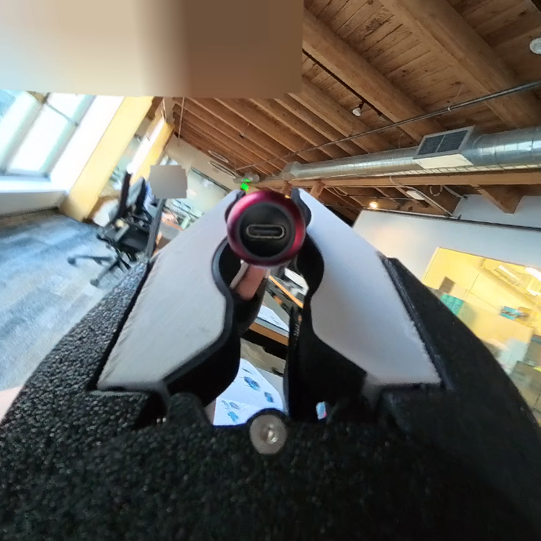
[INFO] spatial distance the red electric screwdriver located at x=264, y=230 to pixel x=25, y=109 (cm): 398.8
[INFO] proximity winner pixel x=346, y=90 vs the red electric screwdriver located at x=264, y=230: red electric screwdriver located at x=264, y=230
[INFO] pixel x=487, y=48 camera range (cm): 252.8
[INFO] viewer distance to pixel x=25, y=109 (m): 2.925
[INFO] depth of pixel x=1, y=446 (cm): 5.9
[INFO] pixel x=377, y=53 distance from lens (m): 3.281
